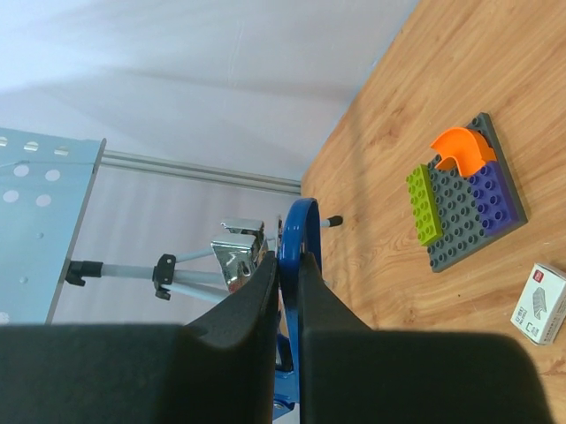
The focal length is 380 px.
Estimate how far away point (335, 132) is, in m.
0.81
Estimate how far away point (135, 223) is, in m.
0.89
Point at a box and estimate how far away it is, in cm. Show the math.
Position in the image: (551, 289)
Endpoints: (527, 336), (559, 270)
Apparent span = √((559 − 527)² + (336 − 270)²) = 73 px
True span ≈ 5.8 cm
Depth = focal length × true span ÷ apparent span = 380 × 5.8 ÷ 73 = 30.2 cm
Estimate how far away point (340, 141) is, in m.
0.78
